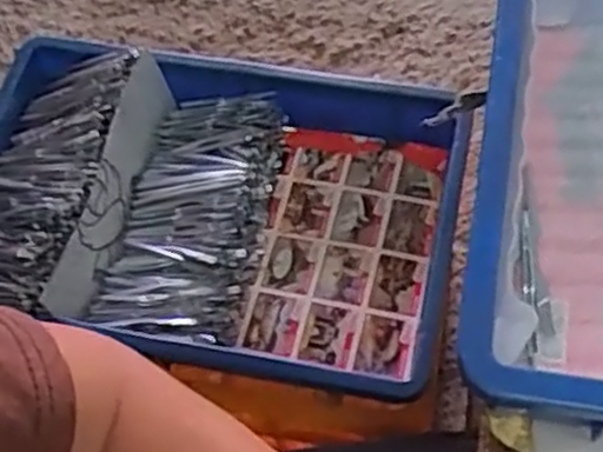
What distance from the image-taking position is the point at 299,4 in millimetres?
1220

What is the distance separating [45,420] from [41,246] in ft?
1.372

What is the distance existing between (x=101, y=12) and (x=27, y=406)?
0.998 m

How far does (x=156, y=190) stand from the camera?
2.489ft

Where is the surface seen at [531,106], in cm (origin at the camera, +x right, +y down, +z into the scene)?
(13.3, -6.9, 49.0)

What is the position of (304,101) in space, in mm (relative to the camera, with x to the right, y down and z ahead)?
(3, -113, 780)

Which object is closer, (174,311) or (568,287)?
(568,287)

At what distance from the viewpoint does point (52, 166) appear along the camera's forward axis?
721 mm

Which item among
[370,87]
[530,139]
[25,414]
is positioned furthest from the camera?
[370,87]

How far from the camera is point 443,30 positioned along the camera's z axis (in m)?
1.189

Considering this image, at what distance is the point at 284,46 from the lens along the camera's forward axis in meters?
1.205

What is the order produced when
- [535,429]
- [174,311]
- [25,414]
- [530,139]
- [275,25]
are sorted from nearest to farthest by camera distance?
[25,414]
[535,429]
[530,139]
[174,311]
[275,25]

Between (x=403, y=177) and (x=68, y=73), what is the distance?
0.313 m

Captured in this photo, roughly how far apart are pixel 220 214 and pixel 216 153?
0.071 meters

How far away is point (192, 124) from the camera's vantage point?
0.790m

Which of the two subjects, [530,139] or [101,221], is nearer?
[530,139]

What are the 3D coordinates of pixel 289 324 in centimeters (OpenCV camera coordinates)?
(-1.0, 8.4, 73.7)

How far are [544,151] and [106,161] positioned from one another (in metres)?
0.377

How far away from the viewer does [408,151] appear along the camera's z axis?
802 millimetres

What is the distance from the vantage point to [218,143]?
0.771m

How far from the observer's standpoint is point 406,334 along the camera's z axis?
723mm

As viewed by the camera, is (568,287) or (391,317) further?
(391,317)

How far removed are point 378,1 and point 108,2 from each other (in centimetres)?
37.1
